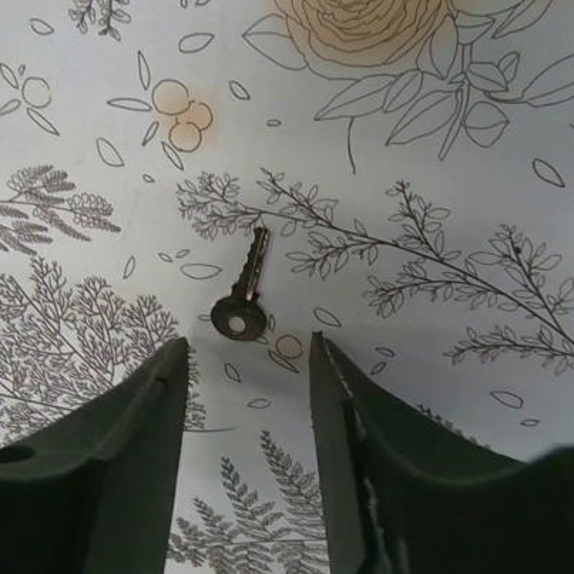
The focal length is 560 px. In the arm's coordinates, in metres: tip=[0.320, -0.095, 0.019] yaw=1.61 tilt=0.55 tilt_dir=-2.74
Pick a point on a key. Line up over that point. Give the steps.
Key: pixel (242, 288)
Spot straight below the gripper: (253, 339)
Error right in the image ≈ -0.002 m
Error up in the image ≈ 0.015 m
Image right, in the arm's axes = (cos(yaw), sin(yaw)) = (cos(1.61), sin(1.61)) = (-0.039, 0.999)
Image up, in the arm's axes = (-sin(yaw), cos(yaw)) = (-0.999, -0.039)
Move = error right × image right + error up × image up = -0.002 × (-0.039, 0.999) + 0.015 × (-0.999, -0.039) = (-0.015, -0.003) m
New position = tip + move = (0.320, -0.095) + (-0.015, -0.003) = (0.305, -0.098) m
Length of the move = √((-0.015)² + (-0.003)²) = 0.015 m
Lined up to begin with (within 0.02 m)? 0.015 < 0.02, so yes
